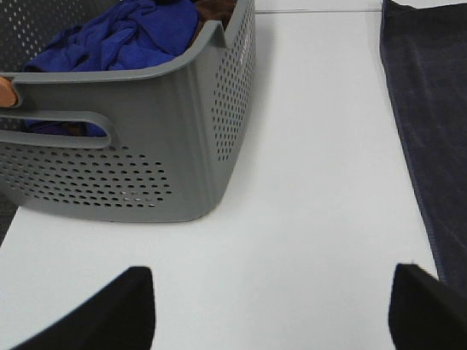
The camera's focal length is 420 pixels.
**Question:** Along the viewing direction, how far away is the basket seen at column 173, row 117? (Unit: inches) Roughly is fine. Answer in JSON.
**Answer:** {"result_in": 12}

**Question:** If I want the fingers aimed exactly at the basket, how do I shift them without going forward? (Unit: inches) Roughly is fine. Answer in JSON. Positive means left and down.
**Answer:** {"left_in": 3, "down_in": 0}

